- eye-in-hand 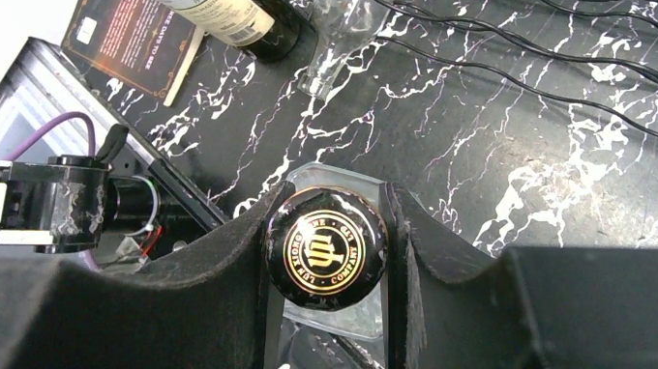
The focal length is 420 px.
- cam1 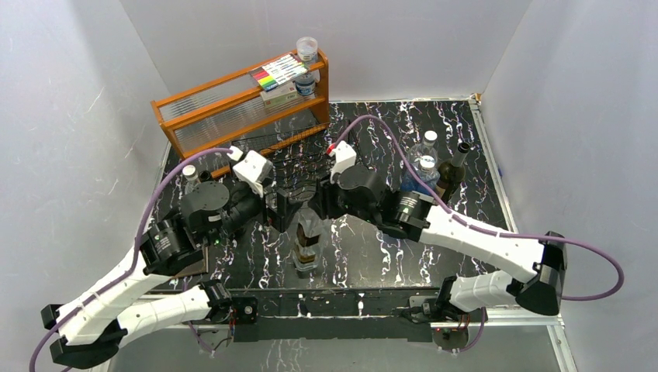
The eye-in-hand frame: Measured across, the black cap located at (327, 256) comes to 2.9 cm.
